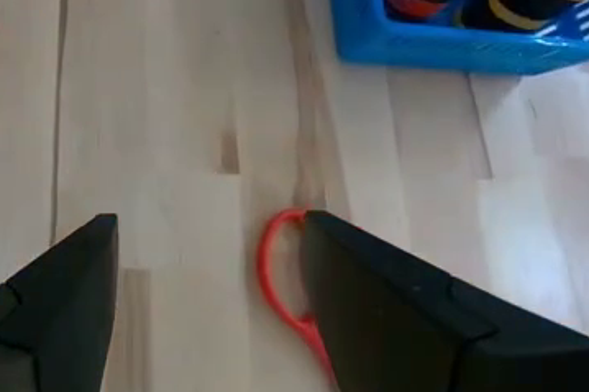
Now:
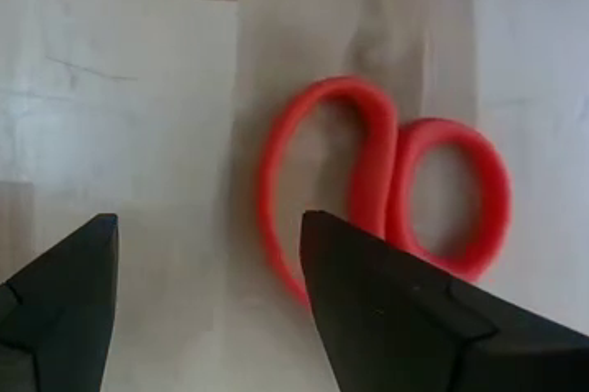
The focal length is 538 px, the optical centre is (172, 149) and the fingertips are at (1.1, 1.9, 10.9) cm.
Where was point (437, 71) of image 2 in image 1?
[332, 206]
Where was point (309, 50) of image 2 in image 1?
[274, 196]
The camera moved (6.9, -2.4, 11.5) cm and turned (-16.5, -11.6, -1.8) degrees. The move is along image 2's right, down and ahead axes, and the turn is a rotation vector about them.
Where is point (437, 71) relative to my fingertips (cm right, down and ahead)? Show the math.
Same point in image 1: (332, 206)
Lens distortion: small
Corrected for the turn = (332, 206) rotated by (16.5, 11.6, 1.8) degrees = (464, 55)
Disparity in x = 464 - 437 = 27 px
Pixels from centre = 464 - 172 = 292 px
Depth = (focal length × move right - pixels from centre × move ahead) / disparity = (538 × 6.9 - 292 × 11.5) / 27 = (3712.2 - 3358) / 27 = 354.2 / 27 = 13.1 cm
Right of the camera = (x - centre x) × depth / focal length = (437 - 172) × 13.1 / 538 = 6.5 cm
Down from the camera = (y - centre y) × depth / focal length = (71 - 149) × 13.1 / 538 = -1.9 cm
Offset = (right, down, depth) - fingertips = (6.5, -1.9, 13.1) - (1.1, 1.9, 10.9) = (5.4, -3.8, 2.2) cm
Is that point where the fingertips would close? no
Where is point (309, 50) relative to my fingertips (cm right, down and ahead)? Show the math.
Same point in image 1: (274, 196)
Lens distortion: small
Corrected for the turn = (274, 196) rotated by (16.5, 11.6, 1.8) degrees = (397, 42)
Disparity in x = 397 - 309 = 88 px
Pixels from centre = 397 - 172 = 225 px
Depth = (focal length × move right - pixels from centre × move ahead) / disparity = (538 × 6.9 - 225 × 11.5) / 88 = (3712.2 - 2587.5) / 88 = 1124.7 / 88 = 12.8 cm
Right of the camera = (x - centre x) × depth / focal length = (309 - 172) × 12.8 / 538 = 3.3 cm
Down from the camera = (y - centre y) × depth / focal length = (50 - 149) × 12.8 / 538 = -2.4 cm
Offset = (right, down, depth) - fingertips = (3.3, -2.4, 12.8) - (1.1, 1.9, 10.9) = (2.2, -4.3, 1.9) cm
Is that point where the fingertips would close? no
